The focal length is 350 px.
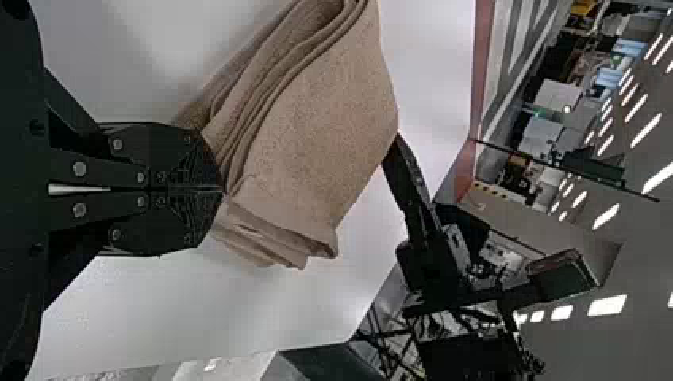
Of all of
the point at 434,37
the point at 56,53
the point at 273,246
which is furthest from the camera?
the point at 434,37

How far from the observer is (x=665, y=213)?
13.806ft

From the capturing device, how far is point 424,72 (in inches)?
19.13

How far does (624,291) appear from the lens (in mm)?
4321

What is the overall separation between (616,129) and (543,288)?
884.3cm

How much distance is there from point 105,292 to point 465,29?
0.582 m

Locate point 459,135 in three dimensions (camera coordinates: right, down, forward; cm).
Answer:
(29.1, -12.7, 81.4)

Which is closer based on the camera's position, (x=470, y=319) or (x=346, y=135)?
(x=346, y=135)

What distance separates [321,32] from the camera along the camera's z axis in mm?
240

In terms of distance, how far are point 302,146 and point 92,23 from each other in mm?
146

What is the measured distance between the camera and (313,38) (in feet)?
0.780

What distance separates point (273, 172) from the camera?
25.0cm

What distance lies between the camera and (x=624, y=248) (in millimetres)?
4813

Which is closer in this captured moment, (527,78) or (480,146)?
(480,146)

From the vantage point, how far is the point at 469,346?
34.6cm

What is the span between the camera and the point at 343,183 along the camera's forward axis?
32.6 cm

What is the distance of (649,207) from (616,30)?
4824mm

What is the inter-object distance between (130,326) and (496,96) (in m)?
5.518

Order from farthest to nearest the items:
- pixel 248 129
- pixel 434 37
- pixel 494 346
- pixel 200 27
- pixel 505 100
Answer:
pixel 505 100
pixel 434 37
pixel 494 346
pixel 248 129
pixel 200 27

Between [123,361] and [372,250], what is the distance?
0.454 m

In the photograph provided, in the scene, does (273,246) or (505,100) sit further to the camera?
(505,100)

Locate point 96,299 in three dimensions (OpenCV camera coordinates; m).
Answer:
(-0.149, 0.068, 0.211)

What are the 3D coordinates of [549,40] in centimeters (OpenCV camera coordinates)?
(425.0, -296.5, 678.1)
